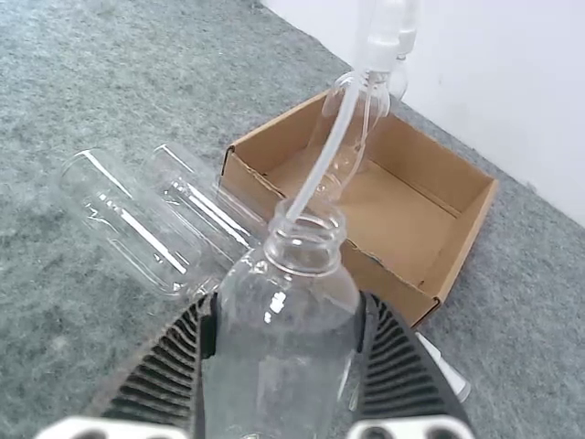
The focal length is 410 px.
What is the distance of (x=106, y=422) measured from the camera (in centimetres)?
7.3

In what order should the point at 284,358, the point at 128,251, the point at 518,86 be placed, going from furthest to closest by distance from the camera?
the point at 518,86
the point at 128,251
the point at 284,358

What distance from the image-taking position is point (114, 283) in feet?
0.768

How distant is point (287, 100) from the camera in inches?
16.05

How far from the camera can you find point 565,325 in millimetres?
323

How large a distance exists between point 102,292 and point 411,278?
205 mm

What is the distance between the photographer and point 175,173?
29.9cm

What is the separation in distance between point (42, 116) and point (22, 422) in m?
0.210

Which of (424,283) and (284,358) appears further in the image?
(424,283)

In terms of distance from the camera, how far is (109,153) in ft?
0.960

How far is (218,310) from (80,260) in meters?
0.153

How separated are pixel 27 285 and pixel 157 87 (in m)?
0.204

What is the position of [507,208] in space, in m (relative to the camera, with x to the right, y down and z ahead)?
(0.201, -0.012, 0.404)

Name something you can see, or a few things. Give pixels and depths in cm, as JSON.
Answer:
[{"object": "upright bottle", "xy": [290, 273], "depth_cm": 11.5}]

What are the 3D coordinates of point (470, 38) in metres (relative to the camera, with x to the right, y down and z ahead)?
(0.166, -0.178, 0.406)

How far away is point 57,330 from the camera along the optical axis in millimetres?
209

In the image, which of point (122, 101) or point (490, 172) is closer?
point (122, 101)

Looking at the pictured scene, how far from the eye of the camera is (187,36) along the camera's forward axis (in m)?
0.423
